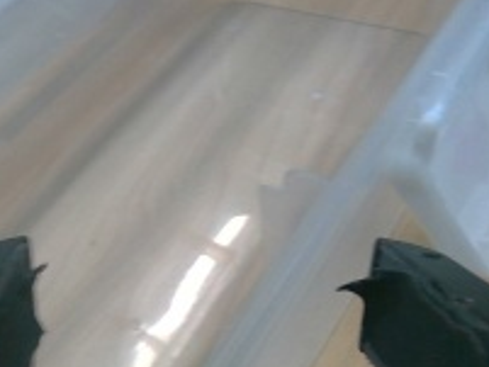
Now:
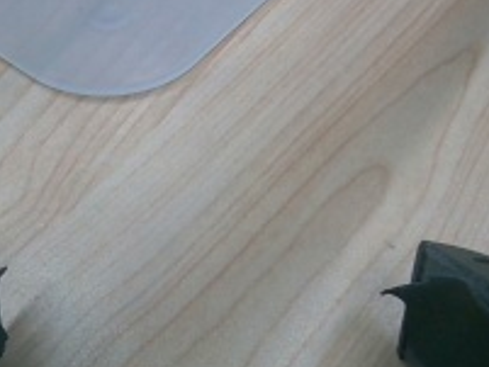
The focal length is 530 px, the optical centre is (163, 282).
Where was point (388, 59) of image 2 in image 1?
out of view
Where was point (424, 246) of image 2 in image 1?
on the gripper
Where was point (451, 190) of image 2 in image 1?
out of view
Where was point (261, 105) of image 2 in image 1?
out of view
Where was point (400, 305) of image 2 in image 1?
on the gripper
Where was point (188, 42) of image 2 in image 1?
out of view
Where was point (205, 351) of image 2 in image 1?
out of view
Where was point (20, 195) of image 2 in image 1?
out of view
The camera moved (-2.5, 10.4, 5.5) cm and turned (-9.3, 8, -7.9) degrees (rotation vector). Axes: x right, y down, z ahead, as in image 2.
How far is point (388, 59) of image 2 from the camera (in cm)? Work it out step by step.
In image 1: out of view, so can't triangulate
Estimated depth ≈ 13.5 cm
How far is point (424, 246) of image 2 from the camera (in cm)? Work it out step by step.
In image 1: it moves with the camera, so can't triangulate
Estimated depth ≈ 8.9 cm
